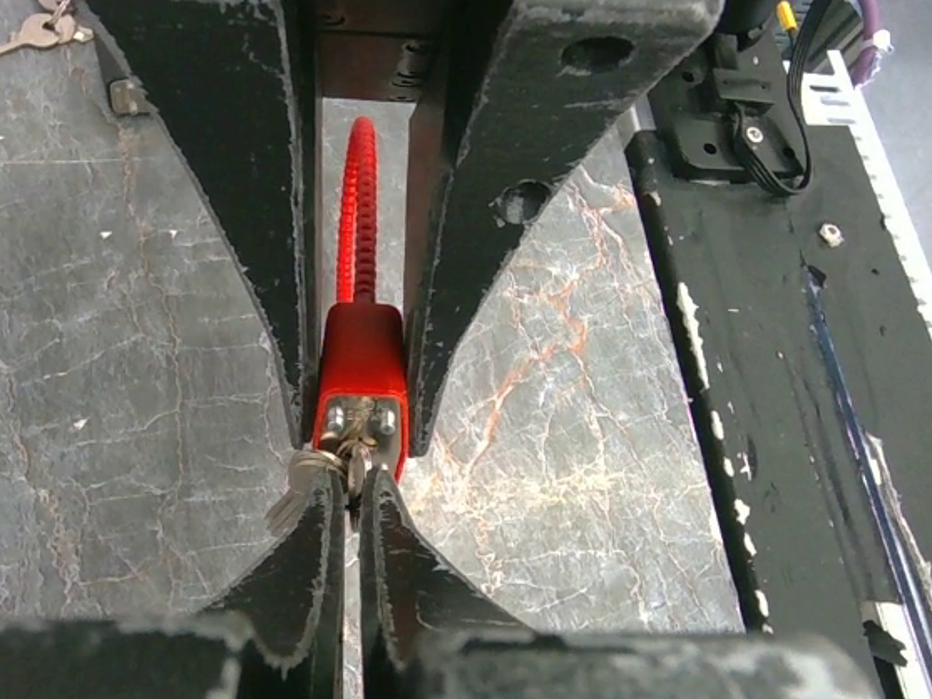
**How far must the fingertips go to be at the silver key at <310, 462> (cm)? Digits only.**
1.1

